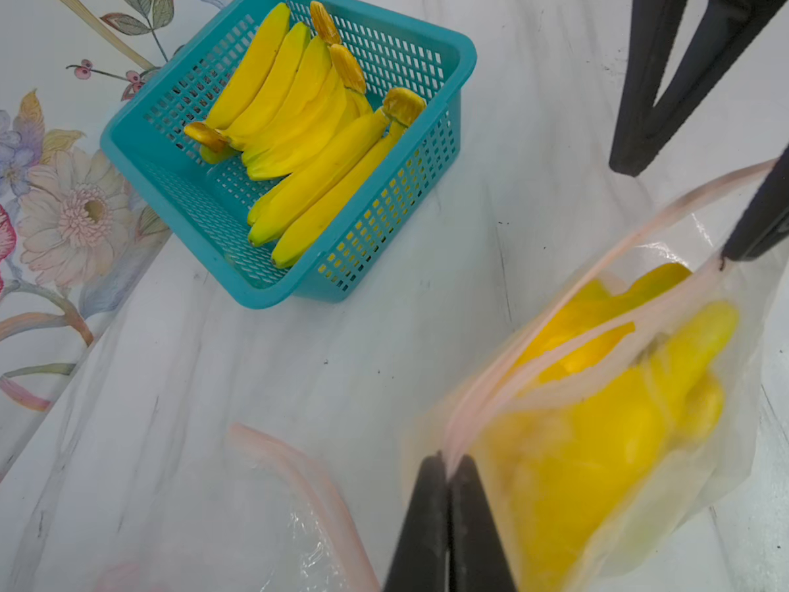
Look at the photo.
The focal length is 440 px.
what is distance of the teal basket at (x=466, y=52) to the camera 36 cm
Would the teal basket at (x=466, y=52) go between two walls 20 cm apart? no
